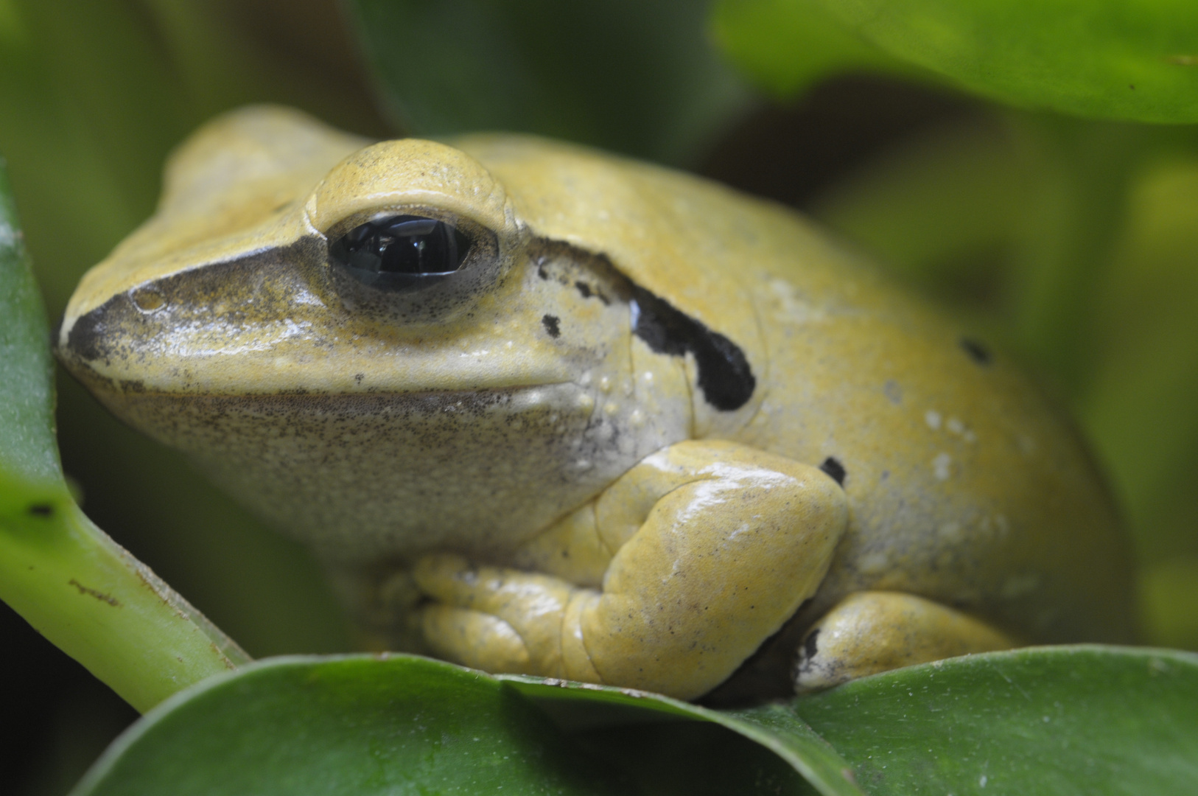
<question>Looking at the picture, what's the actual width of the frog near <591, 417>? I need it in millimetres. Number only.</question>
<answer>24</answer>
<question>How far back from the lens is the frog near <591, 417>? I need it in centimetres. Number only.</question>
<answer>5.9</answer>
